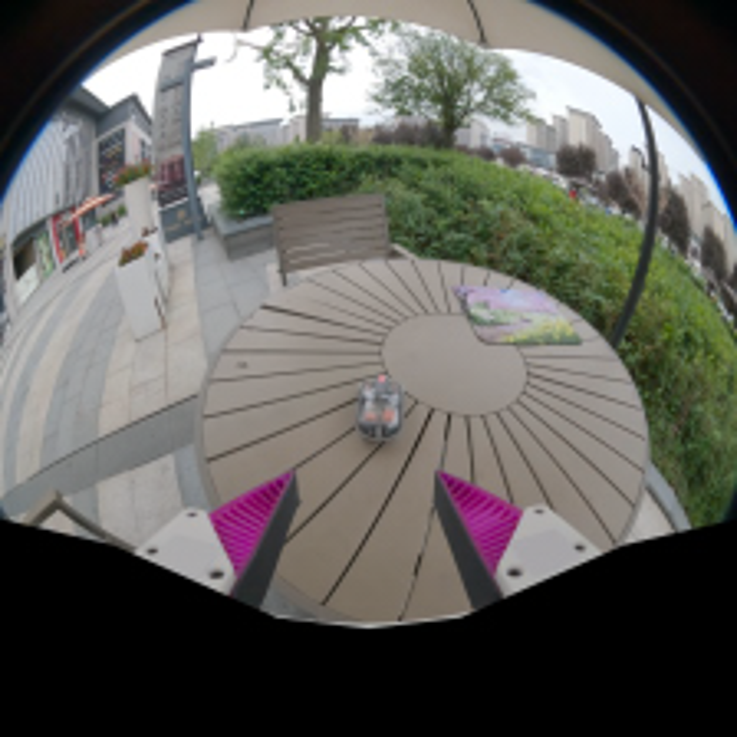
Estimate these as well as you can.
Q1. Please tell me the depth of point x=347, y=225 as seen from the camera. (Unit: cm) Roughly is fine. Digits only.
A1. 111

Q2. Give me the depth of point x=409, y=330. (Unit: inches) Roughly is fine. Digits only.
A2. 20

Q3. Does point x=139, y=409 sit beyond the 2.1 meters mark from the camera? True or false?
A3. false

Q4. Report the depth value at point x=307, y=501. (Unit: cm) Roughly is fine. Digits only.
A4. 28

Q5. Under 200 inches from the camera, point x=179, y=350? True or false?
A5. true

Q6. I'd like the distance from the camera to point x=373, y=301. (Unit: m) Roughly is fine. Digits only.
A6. 0.60

